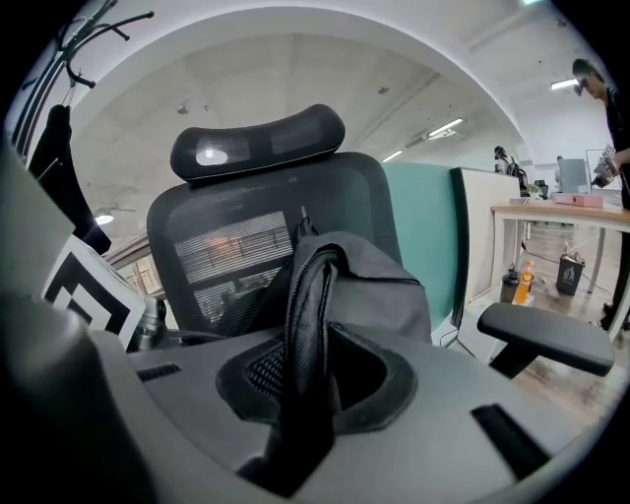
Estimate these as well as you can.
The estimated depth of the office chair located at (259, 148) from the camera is 26.9 cm.
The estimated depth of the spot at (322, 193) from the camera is 29.0 cm.
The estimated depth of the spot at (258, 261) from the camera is 25.7 cm.
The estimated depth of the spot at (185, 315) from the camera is 20.4 cm.
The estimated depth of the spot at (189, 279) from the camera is 21.8 cm.
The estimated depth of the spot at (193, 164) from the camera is 21.5 cm.
